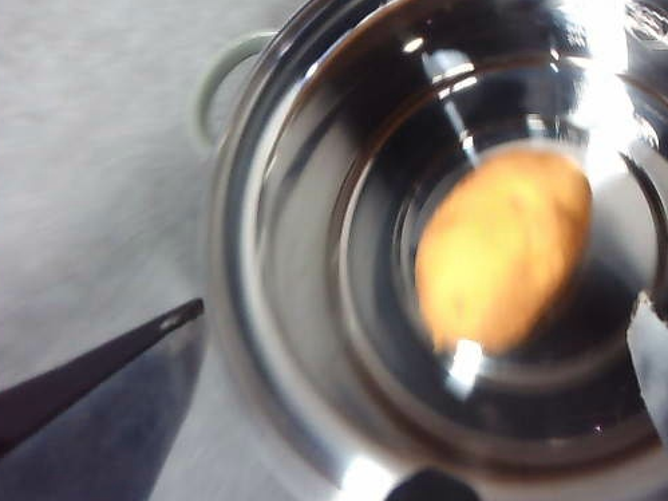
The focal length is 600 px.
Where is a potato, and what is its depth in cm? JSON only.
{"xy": [502, 248], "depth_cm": 23.4}
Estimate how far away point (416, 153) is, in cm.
30.5
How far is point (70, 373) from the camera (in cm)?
9.4
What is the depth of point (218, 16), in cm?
44.8
